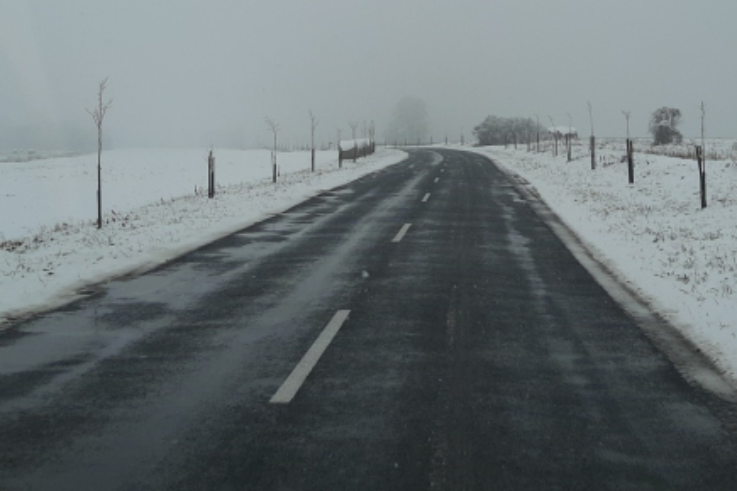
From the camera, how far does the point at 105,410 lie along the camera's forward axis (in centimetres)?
523

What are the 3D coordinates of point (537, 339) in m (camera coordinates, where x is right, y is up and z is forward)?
(1.73, -0.95, 7.21)

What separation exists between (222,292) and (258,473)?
217 inches

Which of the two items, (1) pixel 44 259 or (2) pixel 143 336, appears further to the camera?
(1) pixel 44 259

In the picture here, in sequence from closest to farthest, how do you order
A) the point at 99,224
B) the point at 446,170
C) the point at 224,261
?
the point at 224,261 < the point at 99,224 < the point at 446,170

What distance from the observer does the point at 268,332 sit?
7.40 metres

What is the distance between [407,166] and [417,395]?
41.4 metres

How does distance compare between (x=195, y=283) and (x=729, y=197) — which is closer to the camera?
(x=195, y=283)

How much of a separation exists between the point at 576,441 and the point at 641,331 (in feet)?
10.8

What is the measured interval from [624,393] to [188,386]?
11.5 ft

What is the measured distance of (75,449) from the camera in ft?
14.9

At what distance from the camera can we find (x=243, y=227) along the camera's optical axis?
16.5m

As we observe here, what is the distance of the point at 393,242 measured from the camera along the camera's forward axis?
543 inches

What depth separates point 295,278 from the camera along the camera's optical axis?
10.3 m

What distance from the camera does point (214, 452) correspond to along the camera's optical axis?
14.7 ft

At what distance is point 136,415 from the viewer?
16.8 ft

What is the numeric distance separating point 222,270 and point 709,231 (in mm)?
9759

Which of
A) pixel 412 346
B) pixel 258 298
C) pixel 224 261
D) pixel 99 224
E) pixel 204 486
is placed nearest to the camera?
pixel 204 486

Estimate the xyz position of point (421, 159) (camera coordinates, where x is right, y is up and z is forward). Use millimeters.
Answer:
(4392, 7198, 57963)

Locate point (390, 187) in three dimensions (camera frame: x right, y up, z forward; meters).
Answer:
(0.90, 2.43, 28.58)

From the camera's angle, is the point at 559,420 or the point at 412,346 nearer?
the point at 559,420

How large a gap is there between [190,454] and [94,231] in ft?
42.8

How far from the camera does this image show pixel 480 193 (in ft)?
81.8
